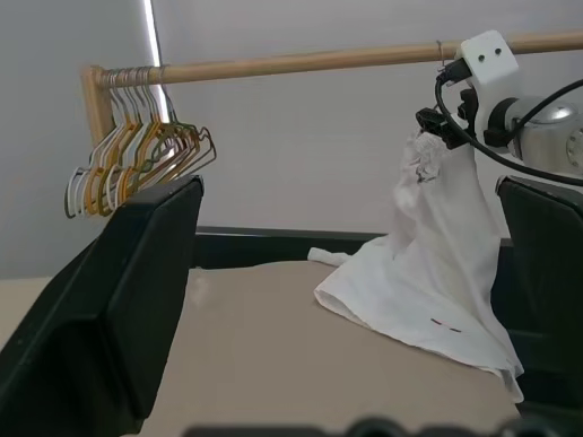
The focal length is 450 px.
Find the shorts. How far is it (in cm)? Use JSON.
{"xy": [434, 246], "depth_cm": 54.1}
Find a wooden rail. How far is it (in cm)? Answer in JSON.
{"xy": [330, 61], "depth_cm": 68.1}
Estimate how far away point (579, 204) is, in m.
0.077
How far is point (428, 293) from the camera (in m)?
0.548
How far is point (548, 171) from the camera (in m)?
0.354
